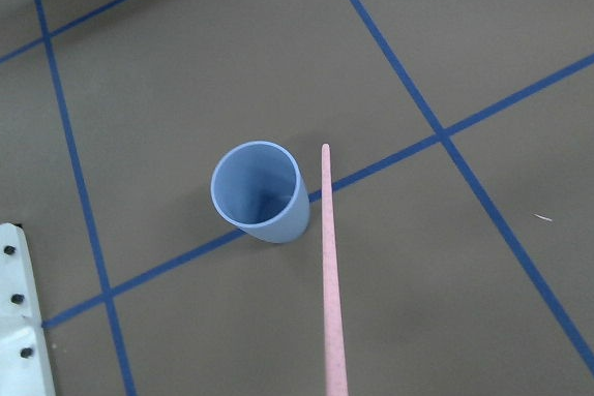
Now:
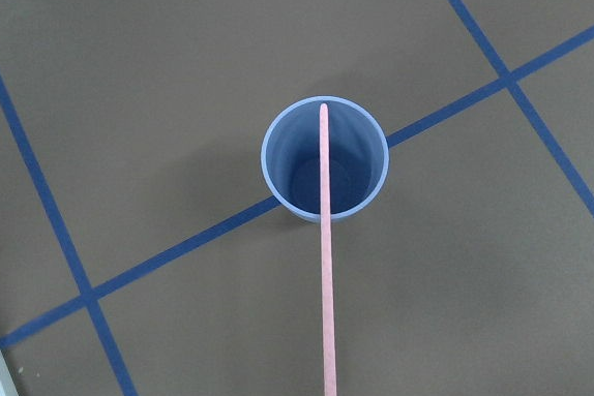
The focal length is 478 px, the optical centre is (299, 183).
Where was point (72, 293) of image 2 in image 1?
[97, 291]
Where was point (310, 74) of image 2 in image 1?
[285, 133]
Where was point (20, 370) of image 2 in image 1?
[53, 346]
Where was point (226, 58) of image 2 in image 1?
[225, 121]
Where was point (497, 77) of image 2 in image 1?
[433, 133]
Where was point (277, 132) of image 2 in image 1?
[229, 168]
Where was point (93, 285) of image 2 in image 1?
[111, 286]
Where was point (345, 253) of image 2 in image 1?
[297, 271]
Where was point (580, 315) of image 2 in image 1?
[492, 334]
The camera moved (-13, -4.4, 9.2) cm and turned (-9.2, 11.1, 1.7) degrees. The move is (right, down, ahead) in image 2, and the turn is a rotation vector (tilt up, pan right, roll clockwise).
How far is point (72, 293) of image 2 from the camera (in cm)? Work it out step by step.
In image 1: (97, 291)
Lens distortion: small
Without the rotation = (97, 291) rotated by (9.2, -11.1, -1.7) degrees = (-14, 227)
Disparity in x = -14 - 72 = -86 px
Pixels from centre = -14 - 299 = -313 px
Depth = (focal length × move right - pixels from centre × move ahead) / disparity = (478 × (-13) - (-313) × 9.2) / (-86) = (-6214 - (-2879.6)) / (-86) = -3334.4 / (-86) = 38.8 cm
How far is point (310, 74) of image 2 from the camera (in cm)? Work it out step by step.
In image 1: (285, 133)
Lens distortion: small
Without the rotation = (285, 133) rotated by (9.2, -11.1, -1.7) degrees = (186, 53)
Disparity in x = 186 - 310 = -124 px
Pixels from centre = 186 - 299 = -113 px
Depth = (focal length × move right - pixels from centre × move ahead) / disparity = (478 × (-13) - (-113) × 9.2) / (-124) = (-6214 - (-1039.6)) / (-124) = -5174.4 / (-124) = 41.7 cm
